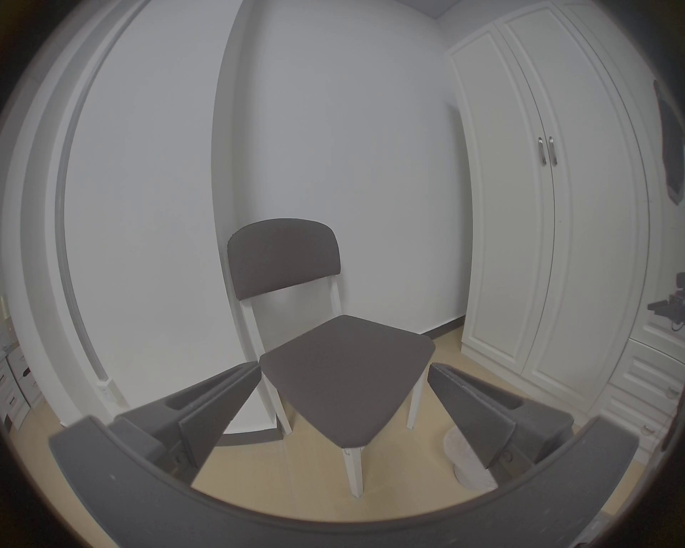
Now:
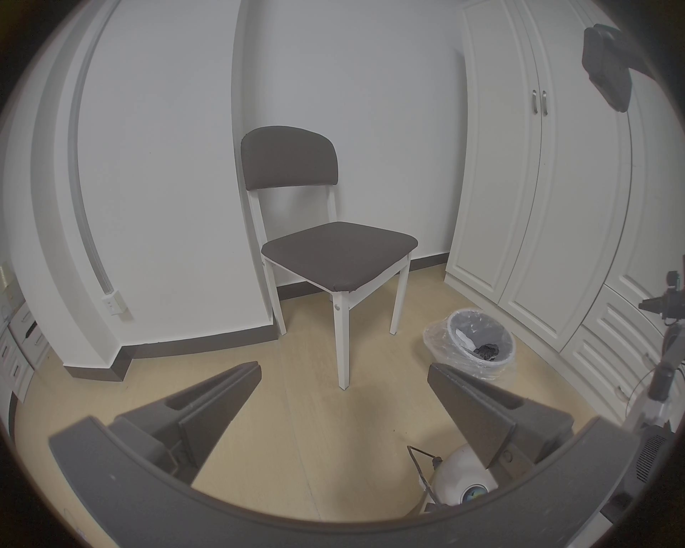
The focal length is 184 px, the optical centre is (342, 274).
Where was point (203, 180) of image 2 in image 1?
[189, 288]
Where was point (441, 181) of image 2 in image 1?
[447, 247]
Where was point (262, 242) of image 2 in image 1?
[259, 352]
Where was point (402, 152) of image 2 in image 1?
[405, 225]
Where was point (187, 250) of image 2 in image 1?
[179, 357]
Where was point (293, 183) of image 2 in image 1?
[290, 285]
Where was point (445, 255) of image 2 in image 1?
[459, 322]
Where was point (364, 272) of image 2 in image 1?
[375, 417]
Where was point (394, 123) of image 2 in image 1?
[394, 195]
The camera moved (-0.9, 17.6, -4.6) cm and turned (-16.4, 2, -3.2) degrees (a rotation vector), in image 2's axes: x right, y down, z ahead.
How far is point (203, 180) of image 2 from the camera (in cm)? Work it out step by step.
Same point in image 1: (189, 288)
Lens distortion: too large to triangulate
Depth: about 42.0 cm
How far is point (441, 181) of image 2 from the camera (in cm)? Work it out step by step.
Same point in image 1: (447, 247)
Lens distortion: too large to triangulate
Depth: about 102.0 cm
